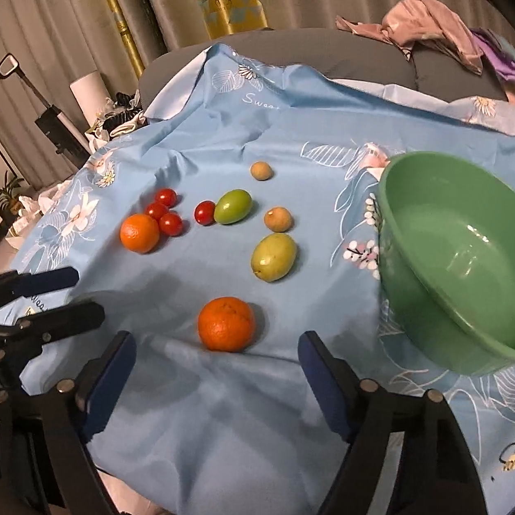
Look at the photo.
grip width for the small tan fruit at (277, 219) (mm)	27
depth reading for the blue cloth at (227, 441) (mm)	142
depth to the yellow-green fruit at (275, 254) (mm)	201
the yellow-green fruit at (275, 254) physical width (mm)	33
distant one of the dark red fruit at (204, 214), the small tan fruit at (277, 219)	dark red fruit
